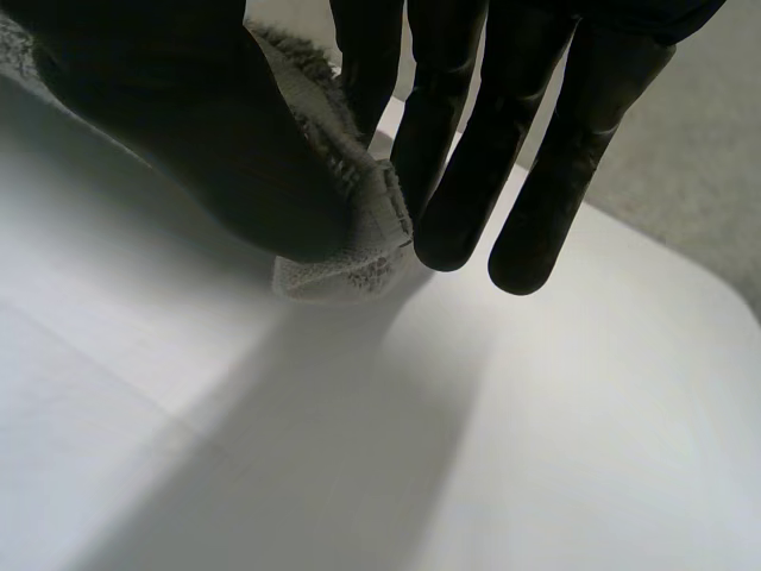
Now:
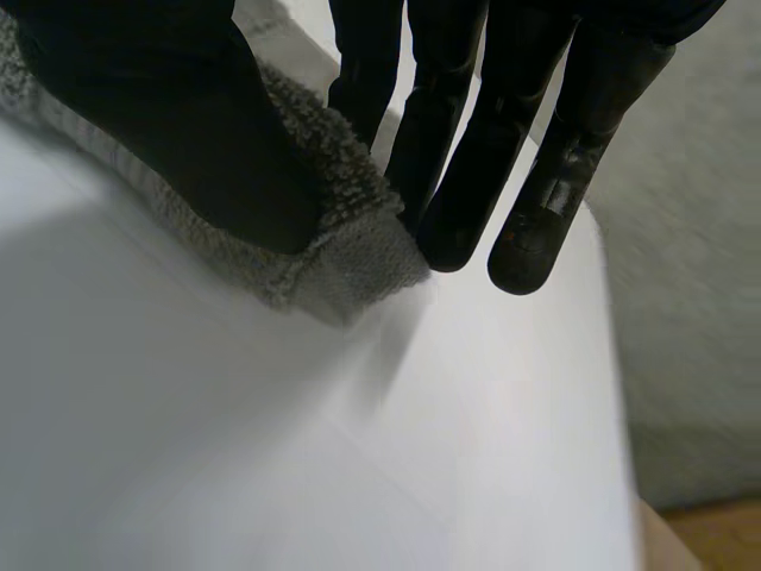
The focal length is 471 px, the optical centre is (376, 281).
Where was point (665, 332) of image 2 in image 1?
out of view
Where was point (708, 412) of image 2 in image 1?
out of view
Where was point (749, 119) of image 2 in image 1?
out of view
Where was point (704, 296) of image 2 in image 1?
out of view
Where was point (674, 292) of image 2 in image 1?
out of view
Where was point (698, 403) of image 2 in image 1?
out of view
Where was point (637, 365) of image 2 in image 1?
out of view
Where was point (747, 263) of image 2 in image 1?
out of view
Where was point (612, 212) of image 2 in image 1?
[760, 281]
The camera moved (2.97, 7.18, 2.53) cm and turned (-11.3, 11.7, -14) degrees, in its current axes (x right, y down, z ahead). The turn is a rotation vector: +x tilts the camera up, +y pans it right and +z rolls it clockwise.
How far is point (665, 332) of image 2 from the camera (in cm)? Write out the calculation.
Same point in image 1: out of view, so can't triangulate
Estimated depth ≈ 69.4 cm
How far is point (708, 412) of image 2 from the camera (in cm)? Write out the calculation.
Same point in image 1: out of view, so can't triangulate
Estimated depth ≈ 73.9 cm
